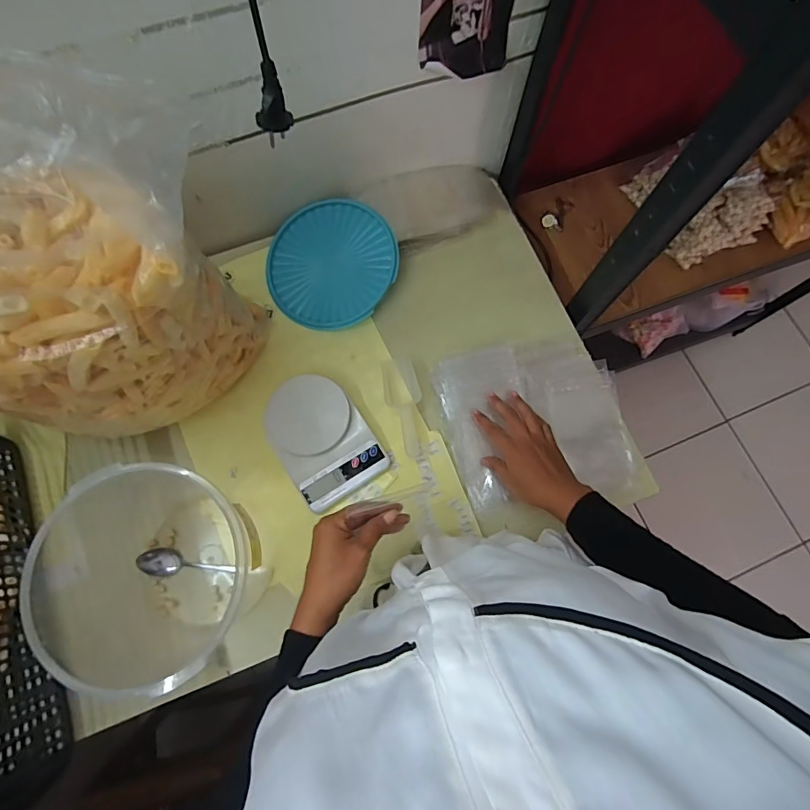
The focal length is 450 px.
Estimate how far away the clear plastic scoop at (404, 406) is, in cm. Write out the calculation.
Endpoints: (400, 358), (409, 458)
Physical size ≈ 14.4 cm
Apparent size = √((409 − 400)² + (458 − 358)²) = 100 px
Distance = focal length × physical size ÷ apparent size = 450 × 14.4 ÷ 100 = 64.8 cm
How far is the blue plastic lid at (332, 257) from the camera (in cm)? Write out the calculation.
Endpoints: (265, 264), (399, 264)
Physical size ≈ 20.8 cm
Apparent size = 399 − 265 = 134 px
Distance = focal length × physical size ÷ apparent size = 450 × 20.8 ÷ 134 = 69.9 cm
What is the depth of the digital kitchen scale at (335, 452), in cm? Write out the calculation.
Endpoints: (282, 383), (357, 491)
Physical size ≈ 18.3 cm
Apparent size = √((357 − 282)² + (491 − 383)²) = 131 px
Distance = focal length × physical size ÷ apparent size = 450 × 18.3 ÷ 131 = 62.9 cm
